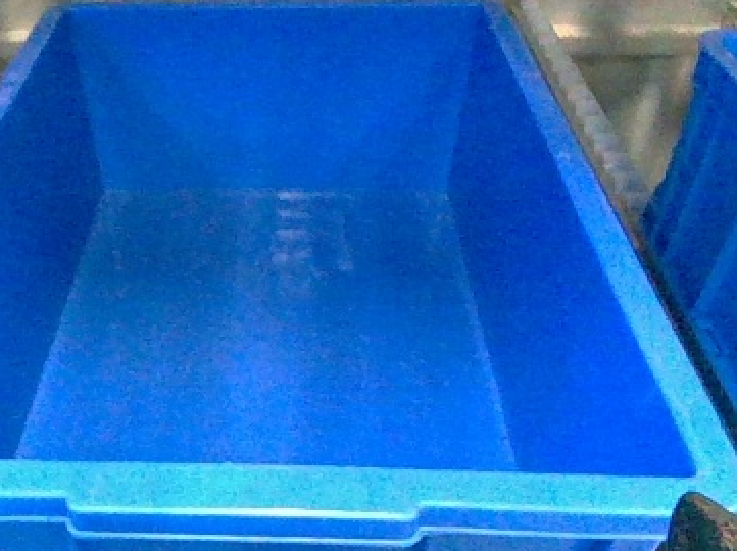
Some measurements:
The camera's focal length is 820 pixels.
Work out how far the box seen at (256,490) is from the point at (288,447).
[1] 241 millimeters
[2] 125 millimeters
1
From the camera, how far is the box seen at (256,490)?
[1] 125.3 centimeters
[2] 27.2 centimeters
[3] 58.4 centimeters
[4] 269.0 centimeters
2
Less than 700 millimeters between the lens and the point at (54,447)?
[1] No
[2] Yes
2
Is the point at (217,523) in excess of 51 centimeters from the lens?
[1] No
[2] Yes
1
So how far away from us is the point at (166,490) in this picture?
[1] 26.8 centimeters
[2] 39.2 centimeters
1
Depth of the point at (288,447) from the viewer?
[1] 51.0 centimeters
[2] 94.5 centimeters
1
